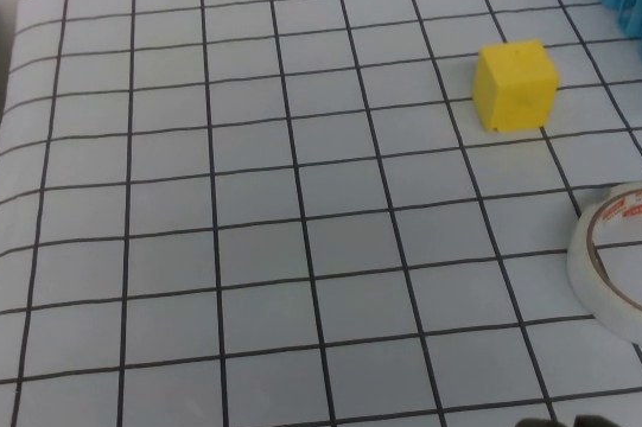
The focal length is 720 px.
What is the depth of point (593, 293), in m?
0.373
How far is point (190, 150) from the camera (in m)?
0.470
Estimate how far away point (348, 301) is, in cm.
39.3
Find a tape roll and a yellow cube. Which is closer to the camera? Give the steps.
Tape roll: pixel (627, 318), depth ≈ 36.2 cm
Yellow cube: pixel (516, 81), depth ≈ 43.2 cm
Compare the depths: 36.2 < 43.2
Answer: tape roll
